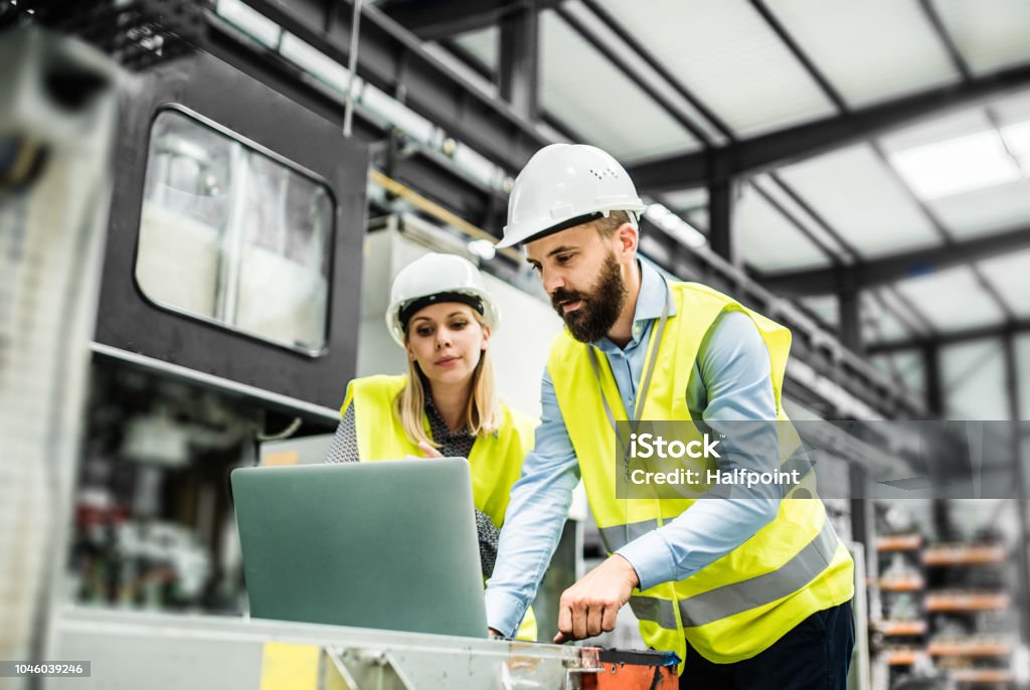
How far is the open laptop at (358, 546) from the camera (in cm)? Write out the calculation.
Opposite edges: (239, 543), (477, 545)
Actual size ≈ 30.3 cm
Size in pixels = sqrt((477 - 239)^2 + (545 - 543)^2) = 238 px
Focal length ≈ 950 px
Distance = focal length * actual size / size in pixels = 950 * 30.3 / 238 = 120.9 cm
